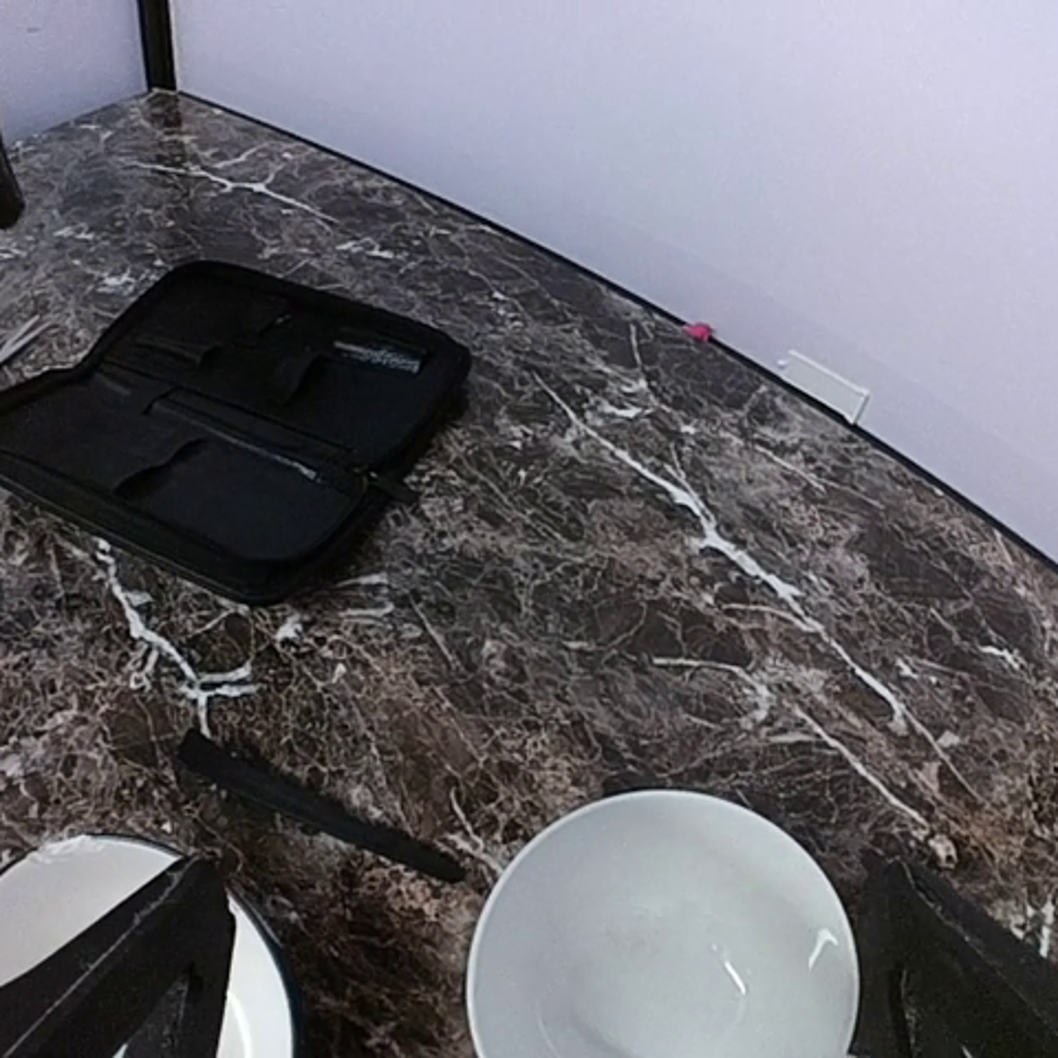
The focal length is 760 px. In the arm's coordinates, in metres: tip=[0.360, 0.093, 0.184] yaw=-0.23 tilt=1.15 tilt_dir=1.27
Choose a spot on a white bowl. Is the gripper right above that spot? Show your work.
White bowl: at (662, 926)
Spot straight below the gripper: (484, 987)
Offset right in the picture ≈ 0.062 m
Offset up in the picture ≈ 0.025 m
Picture right, in the arm's axes = (cos(yaw), sin(yaw)) = (cos(-0.23), sin(-0.23)) = (0.974, -0.228)
Picture up, in the arm's axes = (-sin(yaw), cos(yaw)) = (0.228, 0.974)
Move = offset right * picture right + offset up * picture up = 0.062 * (0.974, -0.228) + 0.025 * (0.228, 0.974) = (0.066, 0.010) m
Goal = tip + move = (0.360, 0.093) + (0.066, 0.010) = (0.426, 0.103) m
Length of the move = sqrt(0.066^2 + 0.010^2) = 0.067 m
Lined up (within 0.02 m)? 0.067 >= 0.02, so no
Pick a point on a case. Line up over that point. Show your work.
Case: at (241, 424)
Spot straight below the gripper: (484, 987)
Offset right in the picture ≈ -0.136 m
Offset up in the picture ≈ 0.262 m
Picture right, in the arm's axes = (cos(yaw), sin(yaw)) = (cos(-0.23), sin(-0.23)) = (0.974, -0.228)
Picture up, in the arm's axes = (-sin(yaw), cos(yaw)) = (0.228, 0.974)
Move = offset right * picture right + offset up * picture up = -0.136 * (0.974, -0.228) + 0.262 * (0.228, 0.974) = (-0.073, 0.286) m
Goal = tip + move = (0.360, 0.093) + (-0.073, 0.286) = (0.287, 0.379) m
Length of the move = sqrt((-0.073)^2 + 0.286^2) = 0.295 m
Lined up already (within 0.02 m)? 0.295 >= 0.02, so no
